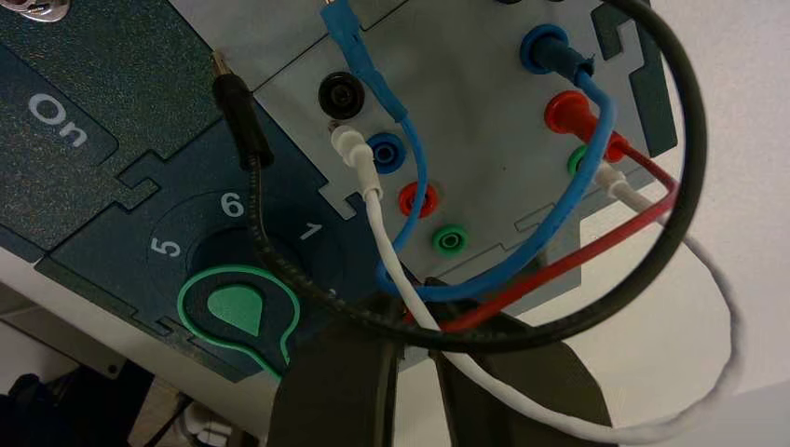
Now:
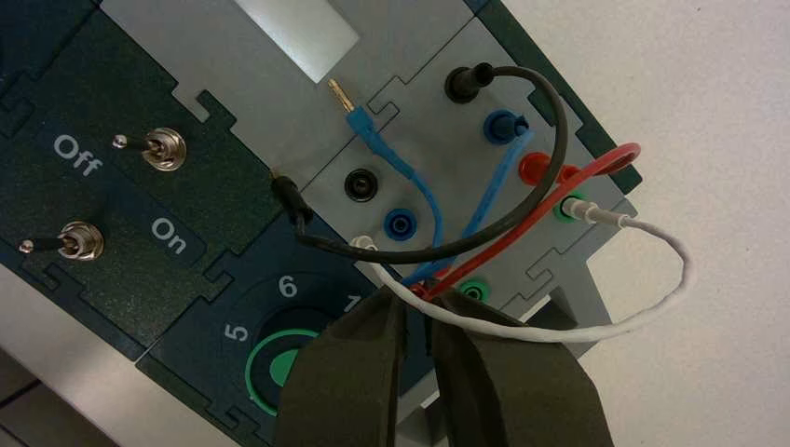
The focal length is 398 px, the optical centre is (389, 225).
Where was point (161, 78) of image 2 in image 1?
out of view
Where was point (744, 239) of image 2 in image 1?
[716, 191]
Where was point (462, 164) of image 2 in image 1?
[479, 89]
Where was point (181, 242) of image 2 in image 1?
[79, 132]
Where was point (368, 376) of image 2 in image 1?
on the gripper
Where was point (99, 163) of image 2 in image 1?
out of view
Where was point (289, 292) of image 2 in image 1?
[233, 212]
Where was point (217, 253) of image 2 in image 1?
[135, 154]
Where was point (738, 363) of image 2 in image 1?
[655, 293]
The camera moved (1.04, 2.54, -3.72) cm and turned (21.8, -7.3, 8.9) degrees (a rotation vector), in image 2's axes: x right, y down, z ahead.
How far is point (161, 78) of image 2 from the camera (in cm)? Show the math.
Same point in image 1: out of view, so can't triangulate
Depth by eye ≈ 15.0 cm
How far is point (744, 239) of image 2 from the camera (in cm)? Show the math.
Same point in image 1: (716, 191)
Lens distortion: small
With the camera's turn undone = (716, 191) rotated by (-21.8, 7.3, -8.9) degrees = (820, 287)
Parallax in x = 820 - 744 = 76 px
Pixels from centre = 820 - 389 = 431 px
Depth = (focal length * move right - pixels from centre * move ahead) / parallax = (398 * 1.04 - 431 * (-3.72)) / 76 = (413.92 - (-1603.32)) / 76 = 2017.24 / 76 = 26.5 cm
